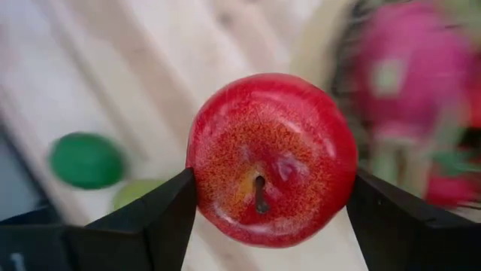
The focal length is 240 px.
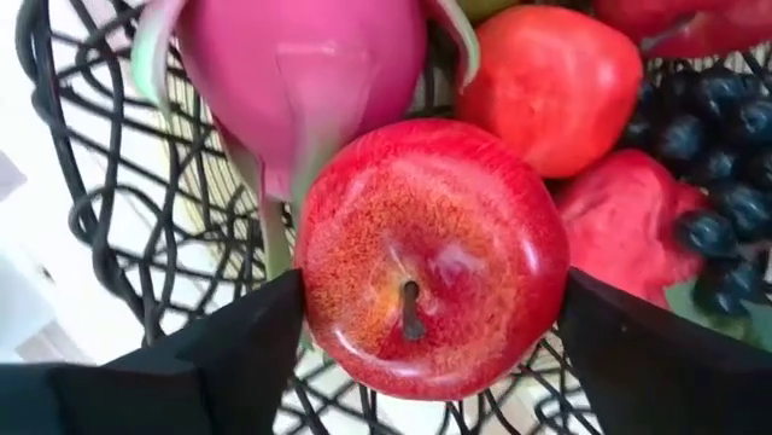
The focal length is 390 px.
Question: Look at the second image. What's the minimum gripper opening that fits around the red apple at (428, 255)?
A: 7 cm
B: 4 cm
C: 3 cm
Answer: A

